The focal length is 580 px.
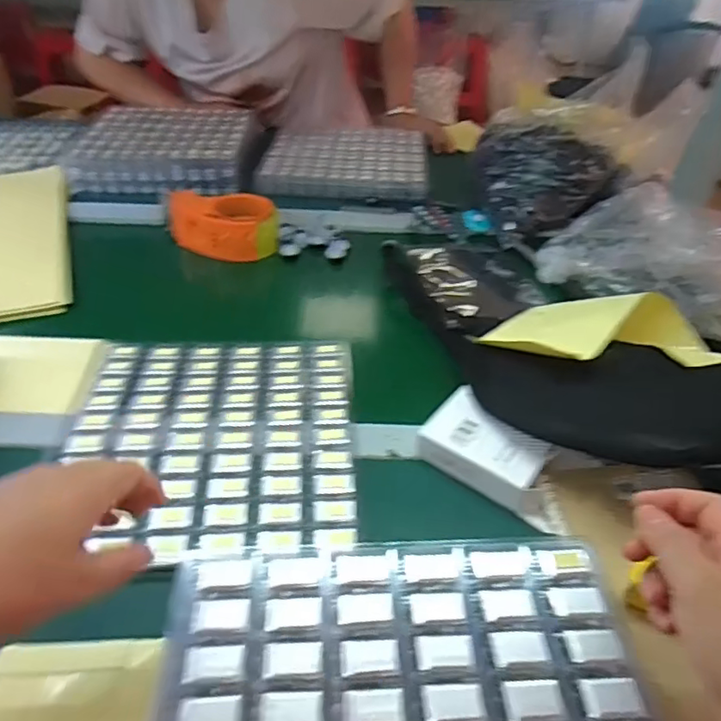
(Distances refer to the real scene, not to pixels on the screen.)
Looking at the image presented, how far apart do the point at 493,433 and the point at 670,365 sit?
0.549 feet

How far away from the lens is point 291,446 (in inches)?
19.94

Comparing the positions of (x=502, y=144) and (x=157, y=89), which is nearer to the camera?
(x=502, y=144)

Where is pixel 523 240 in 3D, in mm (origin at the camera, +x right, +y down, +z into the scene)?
(226, -166, 806)

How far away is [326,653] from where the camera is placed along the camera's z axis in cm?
32.7

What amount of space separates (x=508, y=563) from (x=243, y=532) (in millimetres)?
199

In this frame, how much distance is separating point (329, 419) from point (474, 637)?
240 mm

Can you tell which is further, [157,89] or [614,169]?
[157,89]

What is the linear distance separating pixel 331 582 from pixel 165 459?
0.207 m

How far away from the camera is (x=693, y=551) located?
0.299m

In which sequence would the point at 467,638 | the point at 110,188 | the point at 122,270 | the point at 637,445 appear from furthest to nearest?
the point at 110,188, the point at 122,270, the point at 637,445, the point at 467,638

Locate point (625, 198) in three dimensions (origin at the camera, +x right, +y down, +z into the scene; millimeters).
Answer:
(310, -189, 680)

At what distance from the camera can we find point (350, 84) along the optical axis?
3.910ft

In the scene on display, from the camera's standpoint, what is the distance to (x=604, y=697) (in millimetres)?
313

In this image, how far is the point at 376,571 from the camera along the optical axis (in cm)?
36.4

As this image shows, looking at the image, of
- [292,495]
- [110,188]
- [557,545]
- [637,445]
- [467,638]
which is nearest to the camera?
[467,638]

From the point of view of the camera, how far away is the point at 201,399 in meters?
0.547

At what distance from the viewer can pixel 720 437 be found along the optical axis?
476mm

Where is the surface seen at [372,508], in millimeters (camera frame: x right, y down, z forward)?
(9, 118, 462)

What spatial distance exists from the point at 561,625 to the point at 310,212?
65.2 cm

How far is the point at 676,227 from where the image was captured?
0.632 m

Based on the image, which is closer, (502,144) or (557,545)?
(557,545)

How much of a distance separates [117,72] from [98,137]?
249 mm
